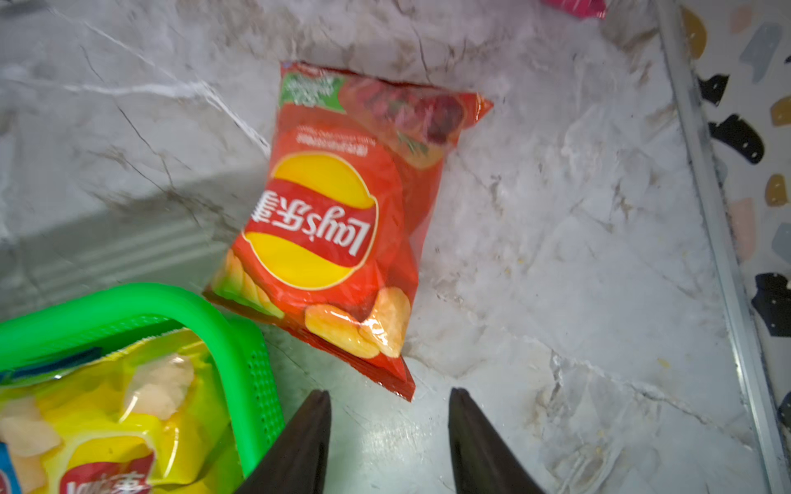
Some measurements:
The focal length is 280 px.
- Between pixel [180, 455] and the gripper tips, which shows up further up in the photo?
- The gripper tips.
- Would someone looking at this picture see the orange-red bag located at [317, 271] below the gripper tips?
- No.
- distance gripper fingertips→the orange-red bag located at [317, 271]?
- 92 millimetres.
